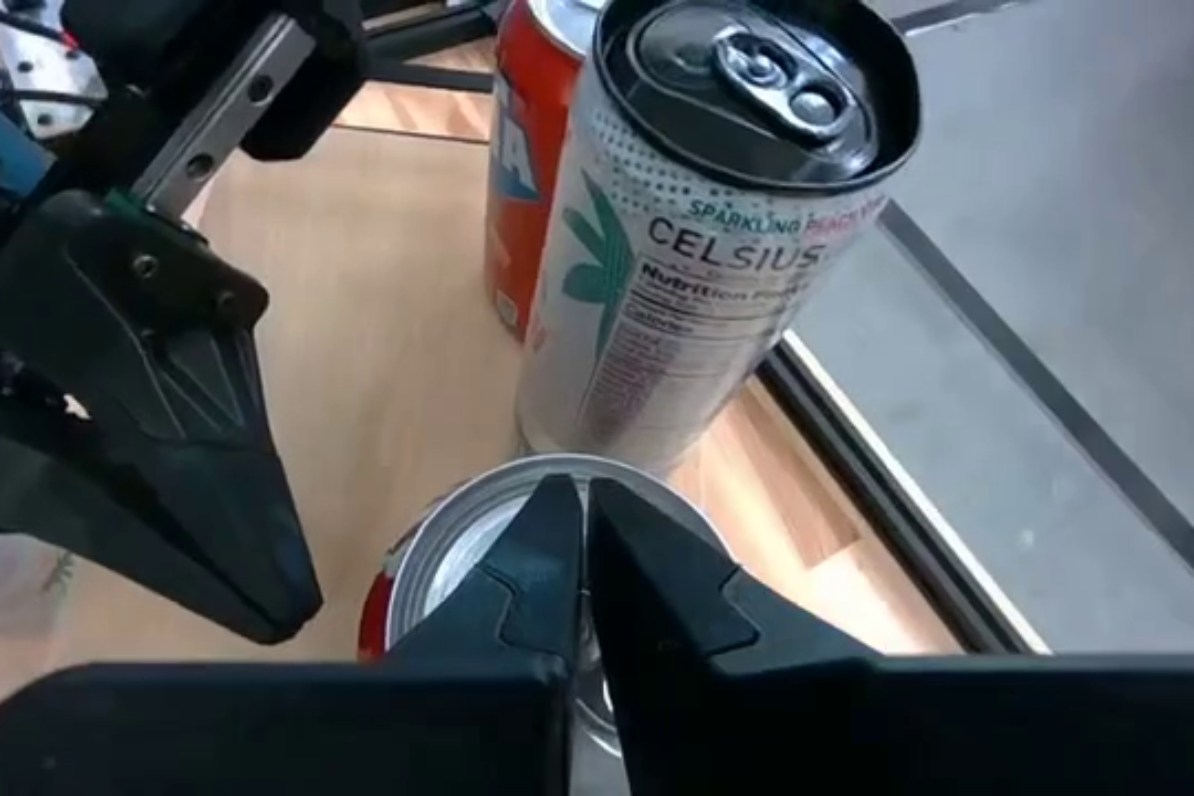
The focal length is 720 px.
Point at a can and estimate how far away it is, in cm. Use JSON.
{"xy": [746, 118], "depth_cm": 10.9}
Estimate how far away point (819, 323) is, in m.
1.522
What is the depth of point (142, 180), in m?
0.142
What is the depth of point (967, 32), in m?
2.044
